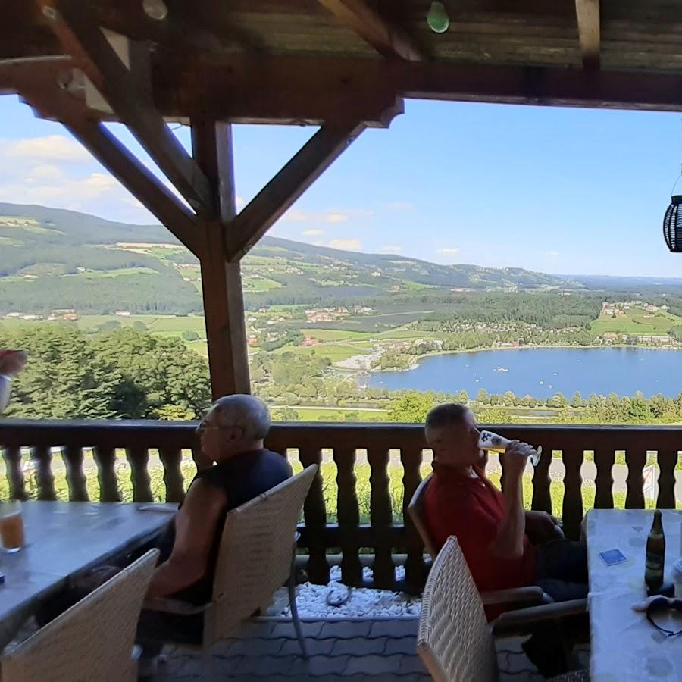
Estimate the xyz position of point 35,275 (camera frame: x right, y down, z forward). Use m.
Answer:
(-1.95, -0.42, 3.91)

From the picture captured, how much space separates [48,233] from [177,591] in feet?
9.33

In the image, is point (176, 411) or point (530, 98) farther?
point (176, 411)

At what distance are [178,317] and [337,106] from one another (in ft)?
5.36

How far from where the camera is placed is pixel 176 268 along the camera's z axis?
373 centimetres

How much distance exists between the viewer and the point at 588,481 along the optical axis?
2.96 m

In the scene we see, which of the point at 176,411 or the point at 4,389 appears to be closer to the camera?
the point at 4,389

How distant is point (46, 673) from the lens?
1213 millimetres

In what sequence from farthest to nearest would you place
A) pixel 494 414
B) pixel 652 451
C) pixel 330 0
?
pixel 494 414 > pixel 652 451 > pixel 330 0

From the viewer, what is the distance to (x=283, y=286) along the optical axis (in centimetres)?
376

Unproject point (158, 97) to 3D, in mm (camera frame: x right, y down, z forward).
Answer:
(-829, -1108, 2785)

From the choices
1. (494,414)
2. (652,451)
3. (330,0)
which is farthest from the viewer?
(494,414)

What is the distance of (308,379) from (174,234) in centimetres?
134

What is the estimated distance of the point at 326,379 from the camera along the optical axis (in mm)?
3701

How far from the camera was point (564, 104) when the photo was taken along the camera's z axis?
103 inches

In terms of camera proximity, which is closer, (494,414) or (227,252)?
(227,252)

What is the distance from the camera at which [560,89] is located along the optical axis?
2.57 meters

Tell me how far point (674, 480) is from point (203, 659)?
6.70ft

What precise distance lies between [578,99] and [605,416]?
172 cm

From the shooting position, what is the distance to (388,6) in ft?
7.85

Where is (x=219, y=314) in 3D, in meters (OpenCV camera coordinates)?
(-0.54, -0.12, 2.73)

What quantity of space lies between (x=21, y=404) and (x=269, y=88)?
2.42 metres

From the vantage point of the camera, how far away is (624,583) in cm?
153
